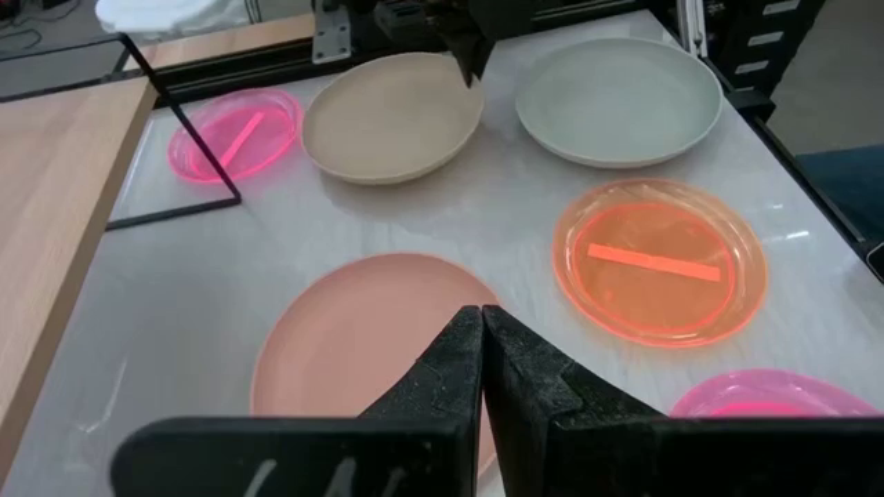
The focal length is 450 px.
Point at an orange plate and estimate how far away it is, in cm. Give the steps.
Pixel: (660, 268)
Endpoints: (554, 262), (764, 262)
Apparent size = 764 − 554 = 210 px
Physical size ≈ 16.1 cm
Depth = focal length × physical size ÷ apparent size = 450 × 16.1 ÷ 210 = 34.5 cm
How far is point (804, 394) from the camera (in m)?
0.296
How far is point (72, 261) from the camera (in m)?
0.253
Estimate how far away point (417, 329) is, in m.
0.363
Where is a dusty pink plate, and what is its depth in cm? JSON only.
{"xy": [363, 322], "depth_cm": 37.3}
